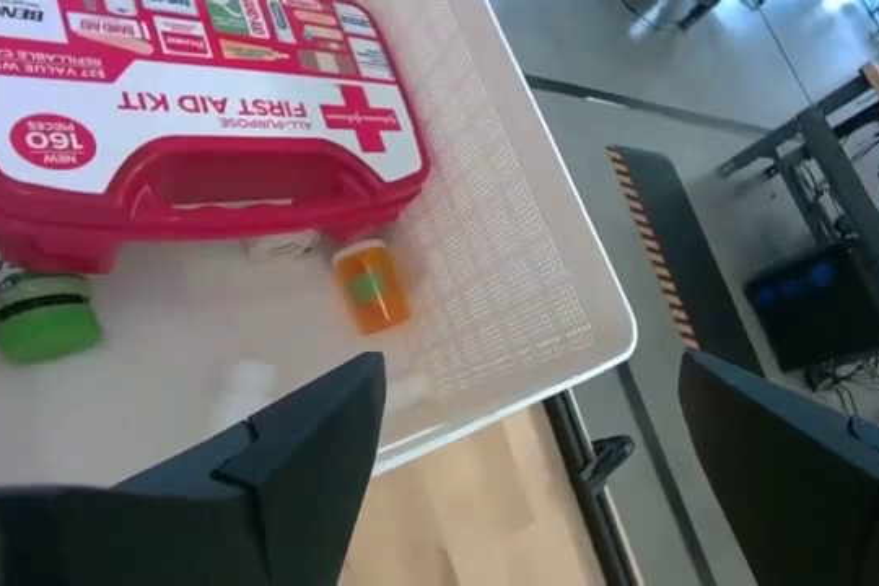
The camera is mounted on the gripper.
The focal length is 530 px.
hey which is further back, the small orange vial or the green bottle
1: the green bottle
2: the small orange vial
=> 2: the small orange vial
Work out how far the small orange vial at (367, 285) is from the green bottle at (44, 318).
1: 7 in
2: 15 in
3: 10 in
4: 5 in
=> 1: 7 in
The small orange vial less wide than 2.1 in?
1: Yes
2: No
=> 1: Yes
